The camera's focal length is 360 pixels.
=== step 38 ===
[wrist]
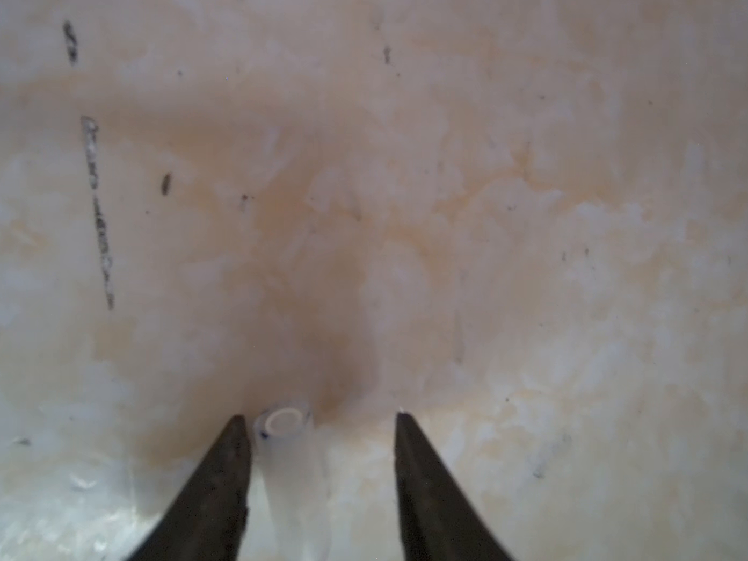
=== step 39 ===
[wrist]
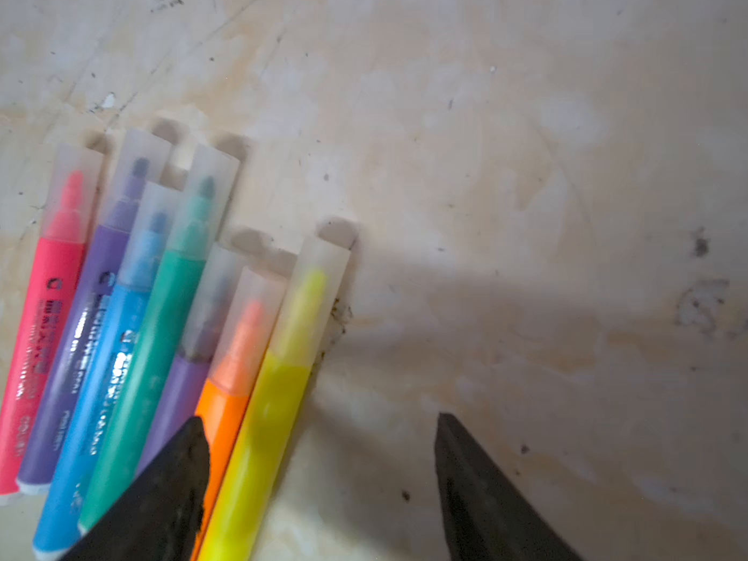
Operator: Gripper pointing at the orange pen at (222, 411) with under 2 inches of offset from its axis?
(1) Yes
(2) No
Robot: 1
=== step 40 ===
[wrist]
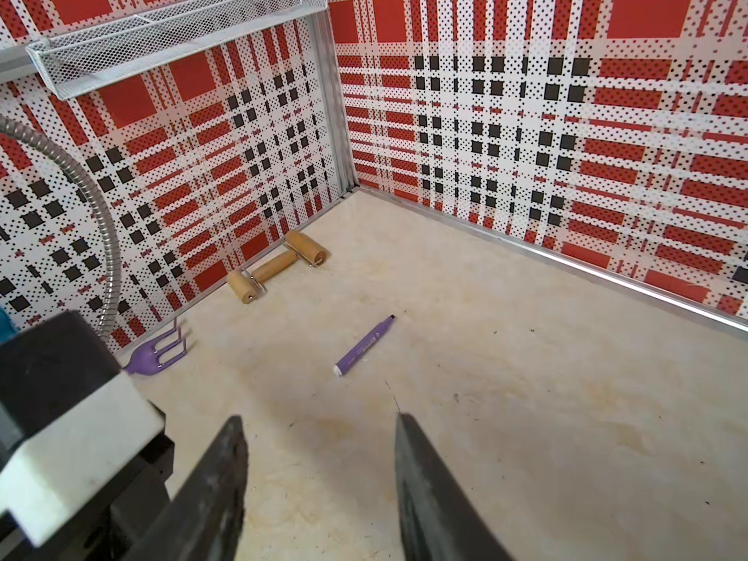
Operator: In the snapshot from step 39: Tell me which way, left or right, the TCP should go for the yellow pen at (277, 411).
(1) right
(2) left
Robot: 2
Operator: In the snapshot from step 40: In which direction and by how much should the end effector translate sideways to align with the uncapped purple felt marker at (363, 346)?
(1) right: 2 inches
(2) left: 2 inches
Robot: 1
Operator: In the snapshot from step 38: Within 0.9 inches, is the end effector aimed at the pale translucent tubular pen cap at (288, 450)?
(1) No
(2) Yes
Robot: 2
